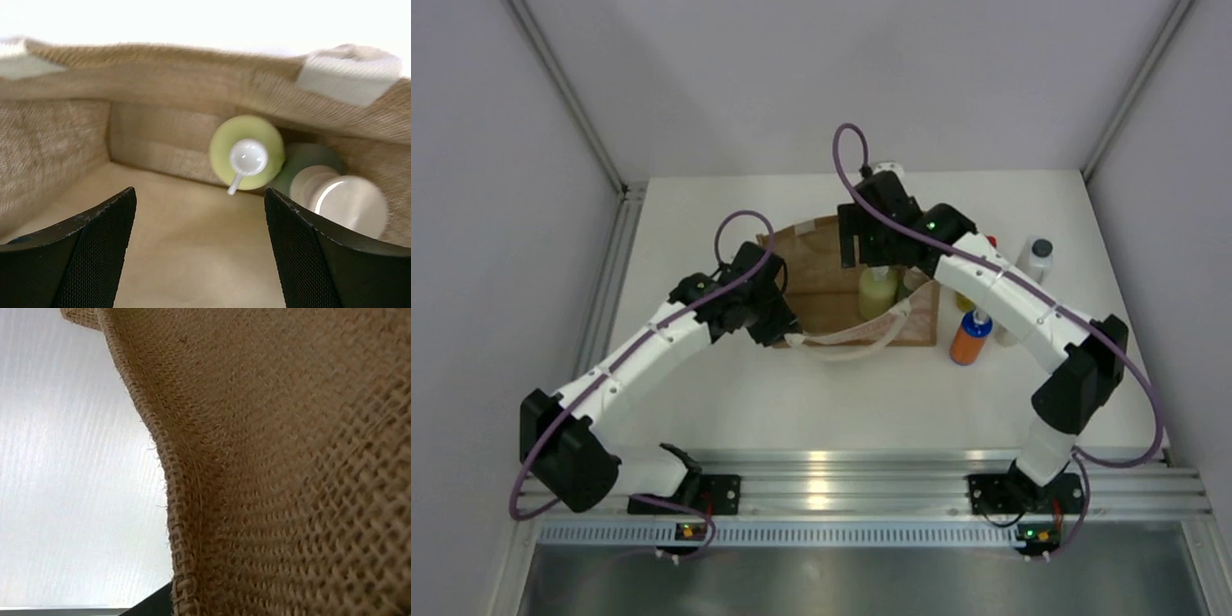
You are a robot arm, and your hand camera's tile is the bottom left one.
Q: How far is the woven fabric seen at (342, 460) from where the picture was taken?
(1) 2 cm
(2) 7 cm
(3) 3 cm
(4) 4 cm
A: 2
